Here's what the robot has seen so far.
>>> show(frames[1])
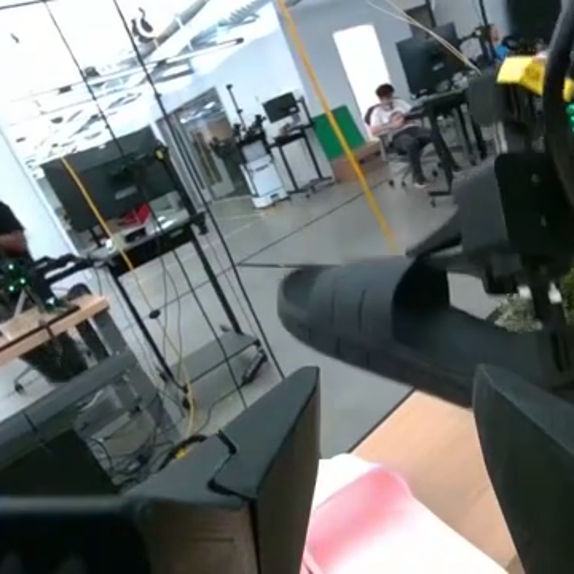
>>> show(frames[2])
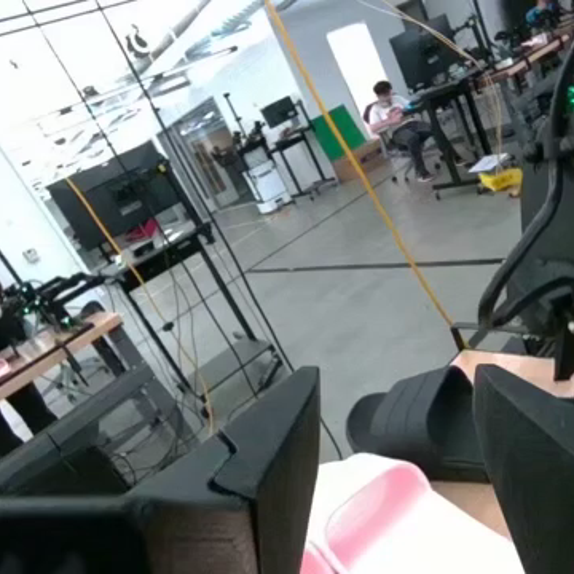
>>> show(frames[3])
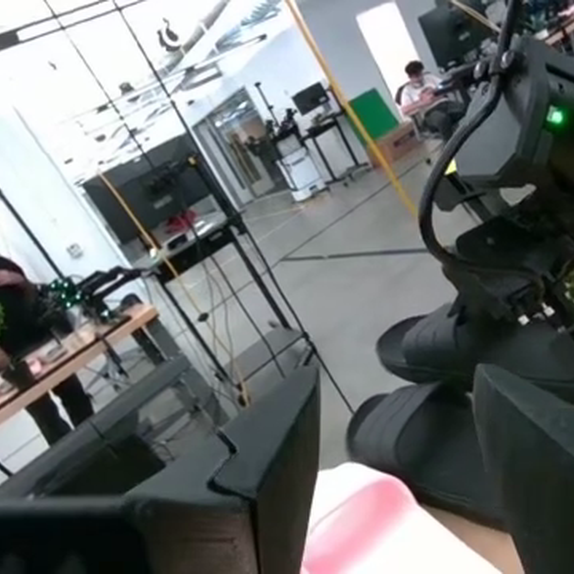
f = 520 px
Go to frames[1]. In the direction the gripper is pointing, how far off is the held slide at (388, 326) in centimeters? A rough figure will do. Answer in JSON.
{"estimate_cm": 21}
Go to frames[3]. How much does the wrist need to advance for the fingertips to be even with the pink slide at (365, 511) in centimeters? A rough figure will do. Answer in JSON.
{"estimate_cm": 20}
